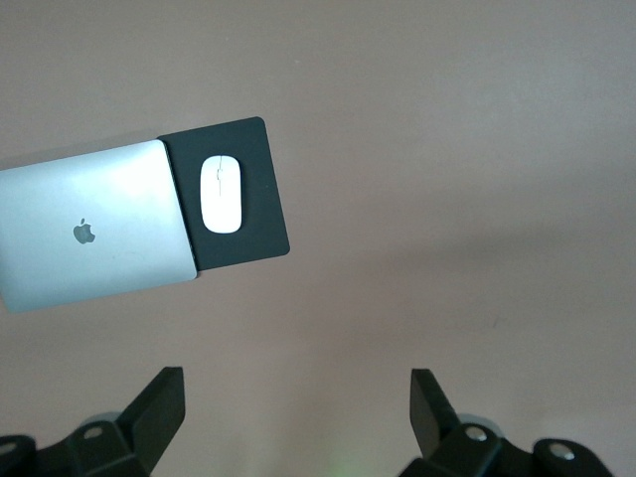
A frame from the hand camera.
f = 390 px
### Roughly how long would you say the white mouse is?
0.113 m or so.

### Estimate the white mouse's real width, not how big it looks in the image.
Something like 0.058 m.

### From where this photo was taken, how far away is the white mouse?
I'd estimate 0.560 m.

